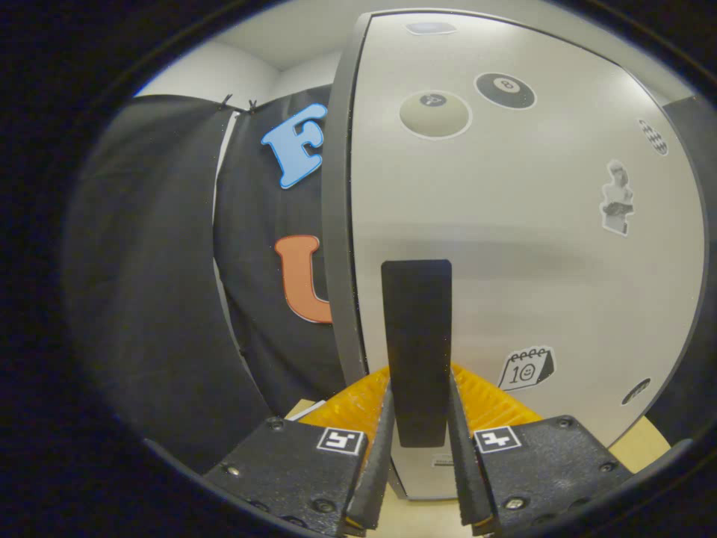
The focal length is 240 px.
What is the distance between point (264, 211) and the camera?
74.5 centimetres

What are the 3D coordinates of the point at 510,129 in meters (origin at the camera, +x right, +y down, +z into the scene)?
(0.104, -0.122, 0.121)

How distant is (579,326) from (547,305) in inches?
1.71

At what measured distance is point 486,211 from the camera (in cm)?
13.6

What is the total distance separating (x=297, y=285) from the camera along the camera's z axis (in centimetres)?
69.5

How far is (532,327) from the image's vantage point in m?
0.13

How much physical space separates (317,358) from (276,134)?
0.92 meters

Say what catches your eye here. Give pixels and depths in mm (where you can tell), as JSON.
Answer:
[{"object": "light wooden tabletop", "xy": [422, 515]}, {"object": "beige billiard-ball sticker", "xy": [435, 113]}, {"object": "small grey statue-bust sticker", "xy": [617, 198]}, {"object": "calendar-page sticker", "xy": [526, 367], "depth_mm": 136}, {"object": "black eight-ball sticker", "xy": [506, 90]}]

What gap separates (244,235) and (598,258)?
34.12 inches

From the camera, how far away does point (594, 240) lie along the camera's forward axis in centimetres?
11.2

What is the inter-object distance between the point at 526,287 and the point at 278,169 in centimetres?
84.4

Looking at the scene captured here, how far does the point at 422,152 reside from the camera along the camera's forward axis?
14.5cm

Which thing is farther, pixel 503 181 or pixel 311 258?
pixel 311 258

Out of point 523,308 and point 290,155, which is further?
point 290,155

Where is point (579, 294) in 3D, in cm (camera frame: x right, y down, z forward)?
(16.0, 2.2, 12.0)

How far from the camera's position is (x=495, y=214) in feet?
0.44

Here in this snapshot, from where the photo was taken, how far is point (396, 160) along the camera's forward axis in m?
0.15
